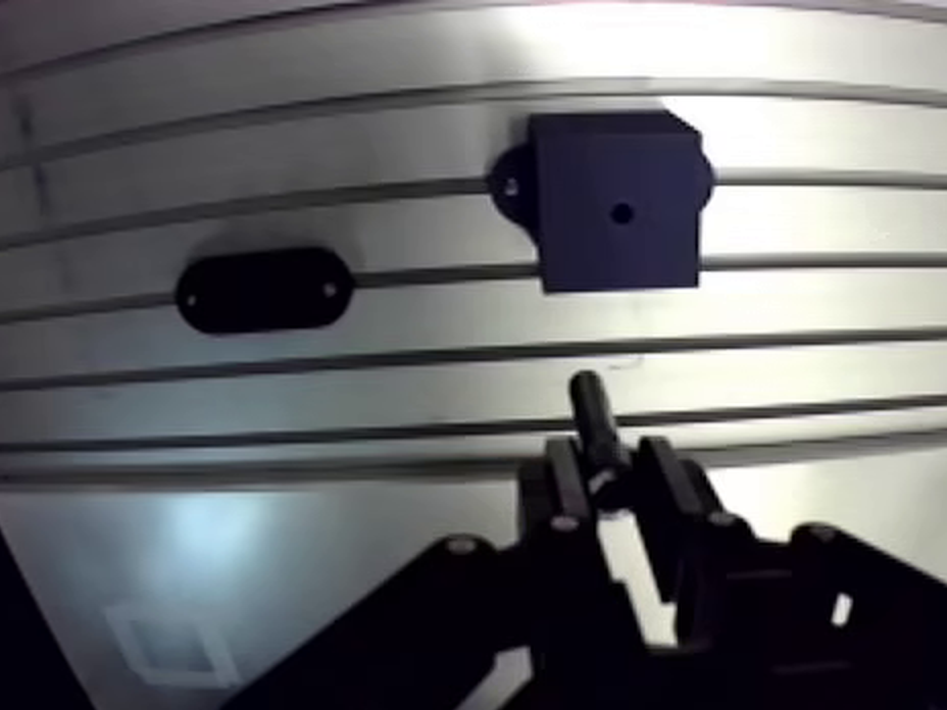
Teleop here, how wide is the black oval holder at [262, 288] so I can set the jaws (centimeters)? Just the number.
4.6
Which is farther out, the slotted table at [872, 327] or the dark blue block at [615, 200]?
slotted table
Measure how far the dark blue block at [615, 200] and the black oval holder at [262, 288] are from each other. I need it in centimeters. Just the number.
19.9
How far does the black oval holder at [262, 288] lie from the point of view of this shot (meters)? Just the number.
0.420
